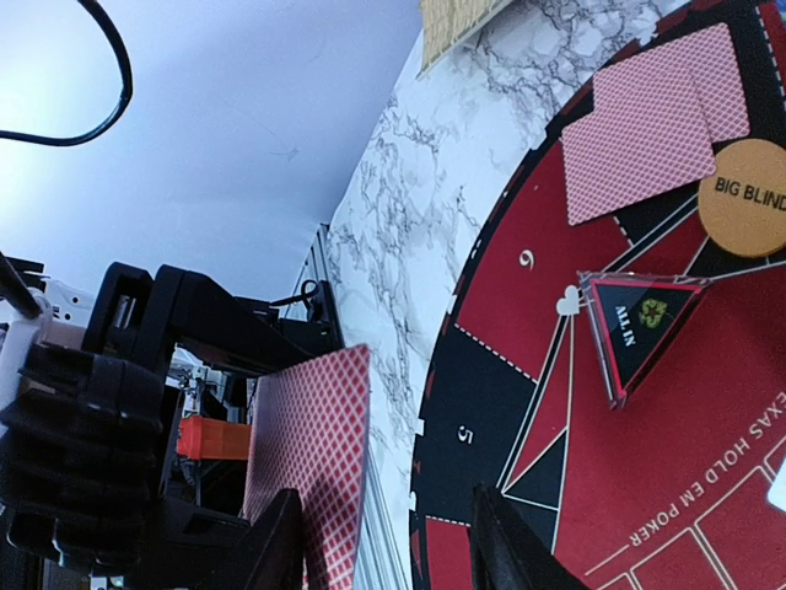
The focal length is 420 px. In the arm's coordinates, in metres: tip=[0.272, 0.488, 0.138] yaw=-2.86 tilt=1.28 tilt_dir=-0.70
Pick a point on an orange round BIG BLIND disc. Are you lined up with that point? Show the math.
Orange round BIG BLIND disc: at (741, 199)
Where the gripper would land, going straight down: (640, 473)
Gap right in the picture ≈ 0.078 m
Gap up in the picture ≈ 0.090 m
Picture right, in the arm's axes = (cos(yaw), sin(yaw)) = (cos(-2.86), sin(-2.86)) = (-0.961, -0.278)
Picture up, in the arm's axes = (-sin(yaw), cos(yaw)) = (0.278, -0.961)
Move = gap right × picture right + gap up × picture up = 0.078 × (-0.961, -0.278) + 0.090 × (0.278, -0.961) = (-0.050, -0.108) m
Target = tip + move = (0.272, 0.488) + (-0.050, -0.108) = (0.222, 0.380) m
Distance to move = √((-0.050)² + (-0.108)²) = 0.119 m
Lined up (within 0.02 m)? 0.119 ≥ 0.02, so no
